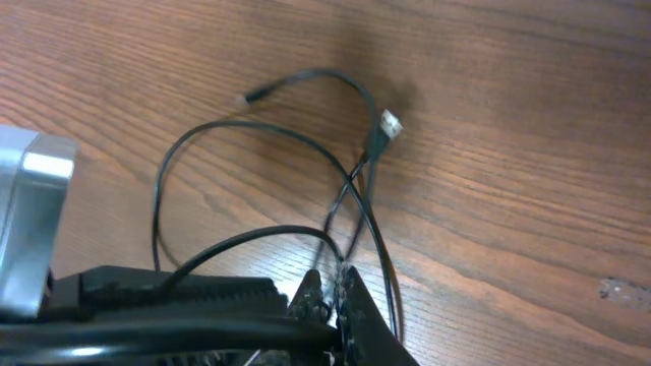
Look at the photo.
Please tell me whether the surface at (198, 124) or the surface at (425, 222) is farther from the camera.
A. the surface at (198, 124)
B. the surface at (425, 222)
A
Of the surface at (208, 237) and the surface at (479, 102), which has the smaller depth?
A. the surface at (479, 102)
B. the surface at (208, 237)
A
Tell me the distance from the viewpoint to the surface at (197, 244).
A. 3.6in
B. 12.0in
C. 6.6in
B
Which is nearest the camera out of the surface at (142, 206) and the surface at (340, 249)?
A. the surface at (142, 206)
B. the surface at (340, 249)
B
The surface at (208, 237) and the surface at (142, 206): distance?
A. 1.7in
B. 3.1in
B
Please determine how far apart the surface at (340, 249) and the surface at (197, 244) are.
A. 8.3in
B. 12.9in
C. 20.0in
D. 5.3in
D
